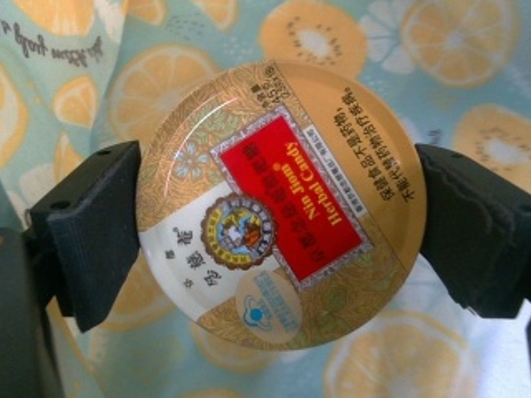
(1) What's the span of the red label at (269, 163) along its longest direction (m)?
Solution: 0.033 metres.
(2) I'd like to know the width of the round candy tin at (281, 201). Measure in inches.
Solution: 2.5 inches.
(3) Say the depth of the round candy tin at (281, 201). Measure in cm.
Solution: 7.9 centimetres.
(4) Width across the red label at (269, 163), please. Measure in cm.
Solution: 1.3 centimetres.
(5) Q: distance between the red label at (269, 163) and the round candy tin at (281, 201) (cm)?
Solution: 0.9 centimetres.
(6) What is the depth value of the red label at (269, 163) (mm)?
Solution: 79 millimetres.
